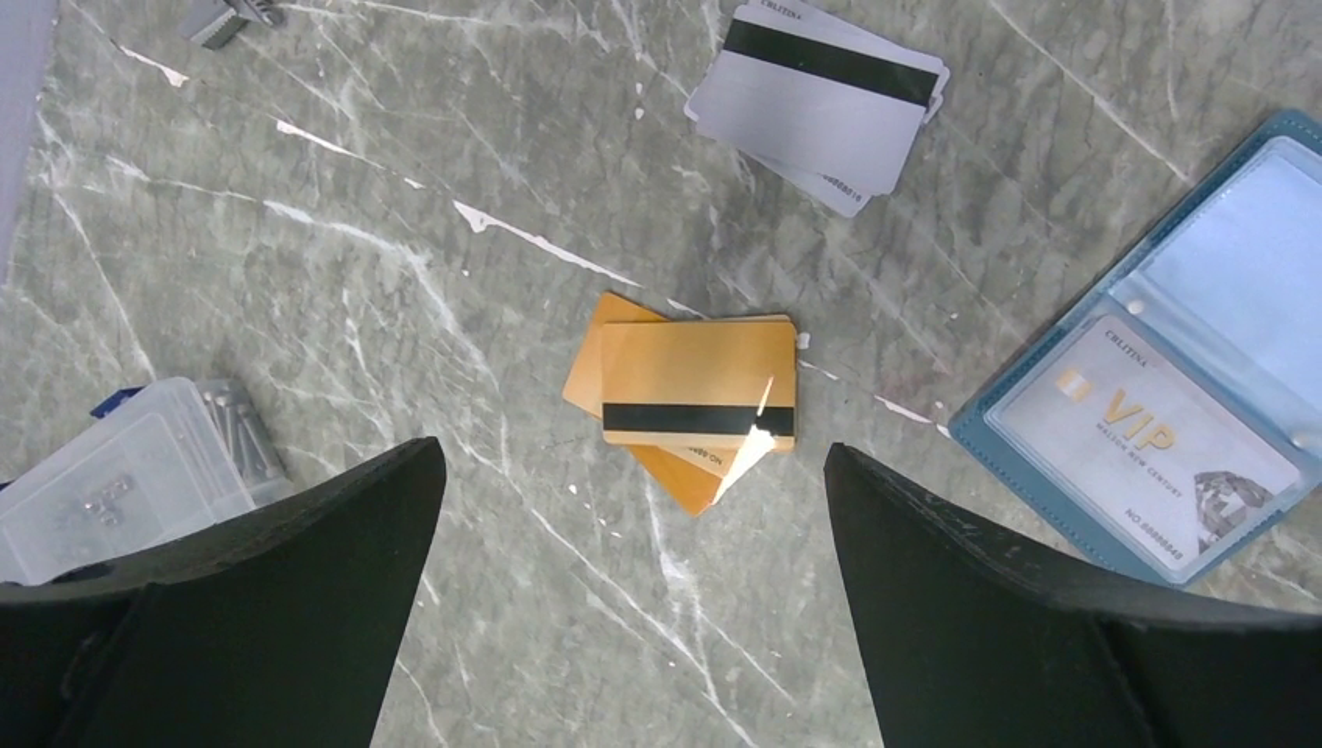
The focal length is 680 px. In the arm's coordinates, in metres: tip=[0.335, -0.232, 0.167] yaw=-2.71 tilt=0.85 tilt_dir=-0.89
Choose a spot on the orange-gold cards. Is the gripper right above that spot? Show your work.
Orange-gold cards: pixel (694, 382)
Spot straight below the gripper: (738, 396)
Gap right in the image ≈ -0.019 m
Gap up in the image ≈ 0.006 m
Image right, in the arm's axes = (cos(yaw), sin(yaw)) = (cos(-2.71), sin(-2.71)) = (-0.908, -0.418)
Image up, in the arm's axes = (-sin(yaw), cos(yaw)) = (0.418, -0.908)
Move = gap right × image right + gap up × image up = -0.019 × (-0.908, -0.418) + 0.006 × (0.418, -0.908) = (0.020, 0.002) m
New position = tip + move = (0.335, -0.232) + (0.020, 0.002) = (0.355, -0.230) m
Distance to move = √(0.020² + 0.002²) = 0.02010 m
Lined up (within 0.02 m)? 0.02010 ≥ 0.02, so no
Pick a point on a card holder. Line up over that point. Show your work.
Card holder: pixel (967, 427)
Spot straight below the gripper: (738, 396)
Gap right in the image ≈ 0.092 m
Gap up in the image ≈ -0.010 m
Image right, in the arm's axes = (cos(yaw), sin(yaw)) = (cos(-2.71), sin(-2.71)) = (-0.908, -0.418)
Image up, in the arm's axes = (-sin(yaw), cos(yaw)) = (0.418, -0.908)
Move = gap right × image right + gap up × image up = 0.092 × (-0.908, -0.418) + (-0.010) × (0.418, -0.908) = (-0.088, -0.029) m
New position = tip + move = (0.335, -0.232) + (-0.088, -0.029) = (0.247, -0.261) m
Distance to move = √((-0.088)² + (-0.029)²) = 0.093 m
Already lined up (within 0.02 m)? 0.093 ≥ 0.02, so no
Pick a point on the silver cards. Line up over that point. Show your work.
Silver cards: pixel (819, 94)
Spot straight below the gripper: (738, 396)
Gap right in the image ≈ 0.032 m
Gap up in the image ≈ 0.124 m
Image right, in the arm's axes = (cos(yaw), sin(yaw)) = (cos(-2.71), sin(-2.71)) = (-0.908, -0.418)
Image up, in the arm's axes = (-sin(yaw), cos(yaw)) = (0.418, -0.908)
Move = gap right × image right + gap up × image up = 0.032 × (-0.908, -0.418) + 0.124 × (0.418, -0.908) = (0.023, -0.126) m
New position = tip + move = (0.335, -0.232) + (0.023, -0.126) = (0.358, -0.358) m
Distance to move = √(0.023² + (-0.126)²) = 0.128 m
Already lined up (within 0.02 m)? 0.128 ≥ 0.02, so no
